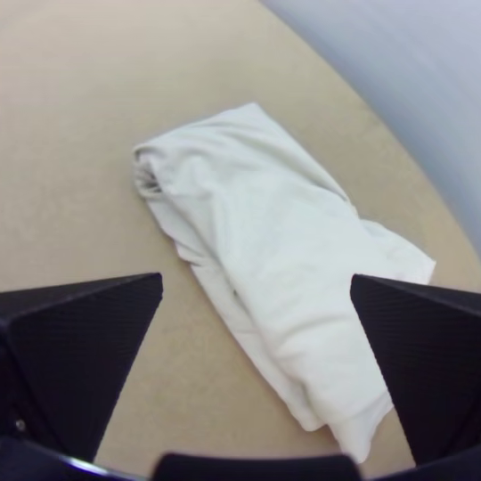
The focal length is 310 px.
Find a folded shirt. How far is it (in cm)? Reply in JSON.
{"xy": [266, 241], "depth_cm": 22.0}
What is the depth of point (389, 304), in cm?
8.1
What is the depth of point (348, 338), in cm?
18.5
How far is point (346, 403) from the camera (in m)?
0.176
